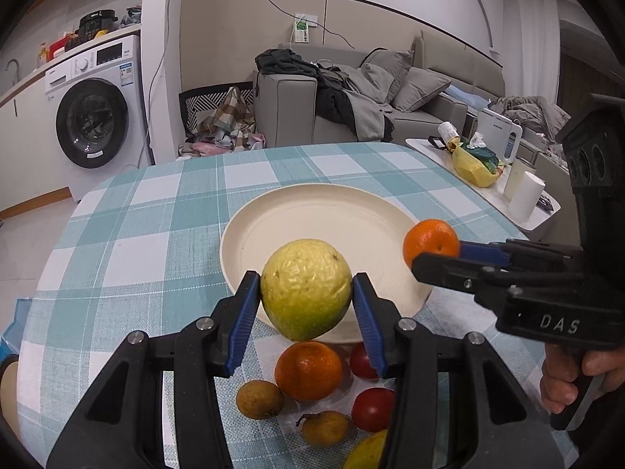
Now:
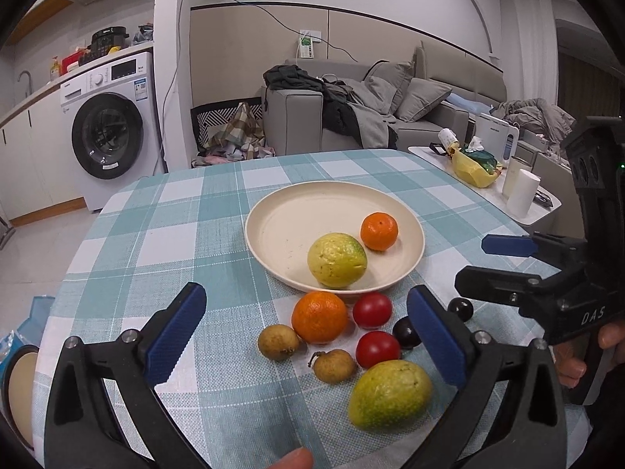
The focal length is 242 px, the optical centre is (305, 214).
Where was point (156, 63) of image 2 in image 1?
[143, 47]
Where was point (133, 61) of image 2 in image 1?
[119, 45]
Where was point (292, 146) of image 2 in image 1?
[283, 134]
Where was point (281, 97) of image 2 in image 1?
[273, 83]
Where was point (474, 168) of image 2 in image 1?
[476, 166]
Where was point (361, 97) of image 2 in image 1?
[357, 84]
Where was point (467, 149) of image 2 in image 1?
[469, 145]
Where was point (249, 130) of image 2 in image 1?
[239, 115]
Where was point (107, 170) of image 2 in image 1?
[91, 159]
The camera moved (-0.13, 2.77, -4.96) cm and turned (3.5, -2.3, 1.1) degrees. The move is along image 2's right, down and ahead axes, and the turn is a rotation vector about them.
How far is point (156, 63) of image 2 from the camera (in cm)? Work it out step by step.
Same point in image 1: (143, 47)
Lens distortion: too large to triangulate
Estimated depth ≈ 85.8 cm
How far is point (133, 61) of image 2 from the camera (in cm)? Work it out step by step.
Same point in image 1: (119, 45)
Lens distortion: too large to triangulate
Estimated depth ≈ 77.6 cm
